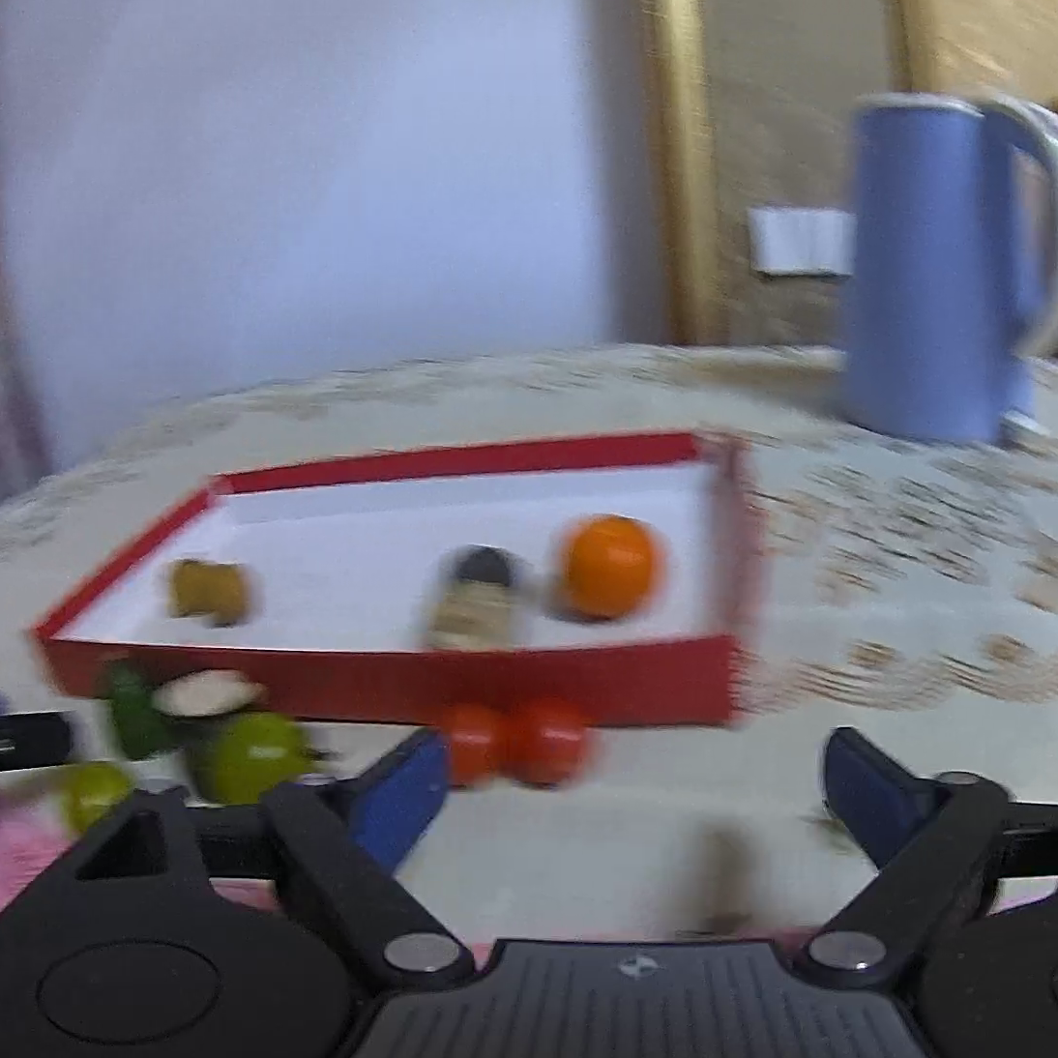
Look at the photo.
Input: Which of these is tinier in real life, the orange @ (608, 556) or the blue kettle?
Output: The orange
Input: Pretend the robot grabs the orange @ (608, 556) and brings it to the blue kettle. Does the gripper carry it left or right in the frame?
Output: Right
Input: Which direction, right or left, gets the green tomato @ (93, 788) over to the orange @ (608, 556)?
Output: Right
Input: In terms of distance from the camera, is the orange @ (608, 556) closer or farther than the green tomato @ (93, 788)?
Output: Farther
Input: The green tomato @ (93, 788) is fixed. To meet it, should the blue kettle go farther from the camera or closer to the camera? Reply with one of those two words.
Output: Closer
